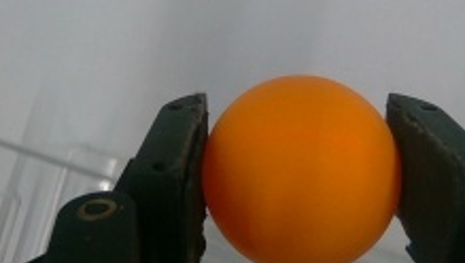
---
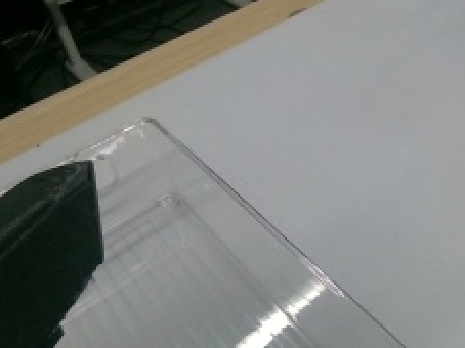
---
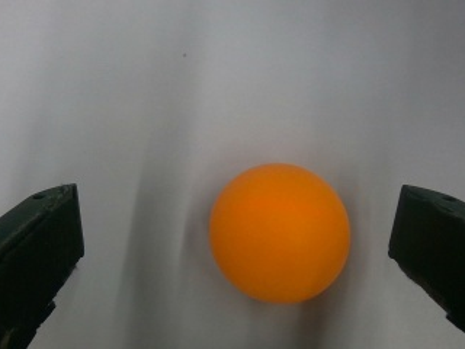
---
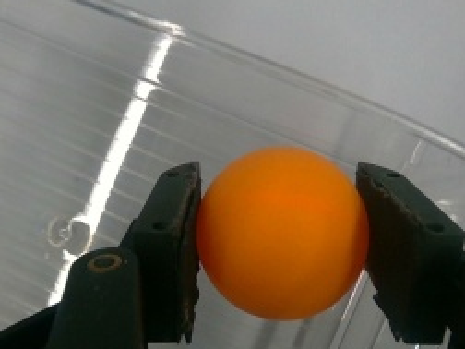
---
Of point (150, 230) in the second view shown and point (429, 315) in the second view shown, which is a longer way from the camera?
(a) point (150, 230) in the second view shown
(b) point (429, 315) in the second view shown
(a)

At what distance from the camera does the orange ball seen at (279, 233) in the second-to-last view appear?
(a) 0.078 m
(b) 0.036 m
(a)

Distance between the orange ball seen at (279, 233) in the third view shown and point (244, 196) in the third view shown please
0.013 m.

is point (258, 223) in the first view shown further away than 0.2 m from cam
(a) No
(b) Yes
(a)

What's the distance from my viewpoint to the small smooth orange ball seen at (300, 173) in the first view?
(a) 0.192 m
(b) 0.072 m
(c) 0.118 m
(b)

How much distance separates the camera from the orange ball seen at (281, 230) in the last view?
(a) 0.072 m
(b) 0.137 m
(a)

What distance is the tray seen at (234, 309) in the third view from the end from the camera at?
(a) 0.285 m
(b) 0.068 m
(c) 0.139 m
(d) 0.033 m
(a)

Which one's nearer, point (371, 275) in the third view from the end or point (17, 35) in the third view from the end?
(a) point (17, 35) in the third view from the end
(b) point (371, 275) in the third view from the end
(b)

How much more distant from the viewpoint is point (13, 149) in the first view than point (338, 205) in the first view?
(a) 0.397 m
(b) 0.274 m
(b)

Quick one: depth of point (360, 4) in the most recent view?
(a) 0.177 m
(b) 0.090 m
(a)

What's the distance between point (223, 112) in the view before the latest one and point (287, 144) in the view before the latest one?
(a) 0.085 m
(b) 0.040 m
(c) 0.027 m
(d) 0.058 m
(c)

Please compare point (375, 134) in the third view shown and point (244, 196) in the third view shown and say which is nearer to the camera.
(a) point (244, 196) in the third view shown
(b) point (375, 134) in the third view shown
(a)

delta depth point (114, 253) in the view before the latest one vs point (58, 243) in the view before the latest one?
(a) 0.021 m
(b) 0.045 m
(b)

